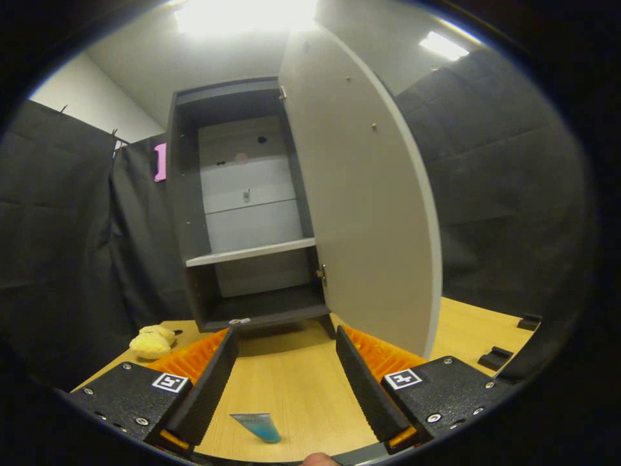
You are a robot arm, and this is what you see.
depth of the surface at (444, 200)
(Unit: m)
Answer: 0.903 m
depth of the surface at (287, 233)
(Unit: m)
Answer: 0.791 m
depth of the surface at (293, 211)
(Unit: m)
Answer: 0.799 m
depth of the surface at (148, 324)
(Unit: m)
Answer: 0.721 m
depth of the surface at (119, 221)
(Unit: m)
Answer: 0.776 m
